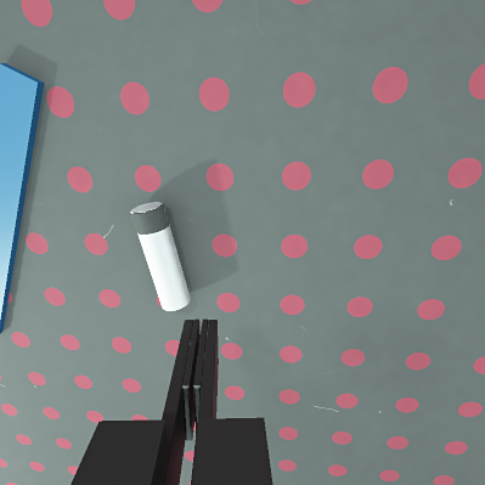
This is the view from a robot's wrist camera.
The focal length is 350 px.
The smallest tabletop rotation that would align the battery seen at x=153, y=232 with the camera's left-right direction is 80 degrees.
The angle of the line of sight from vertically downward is 26 degrees.
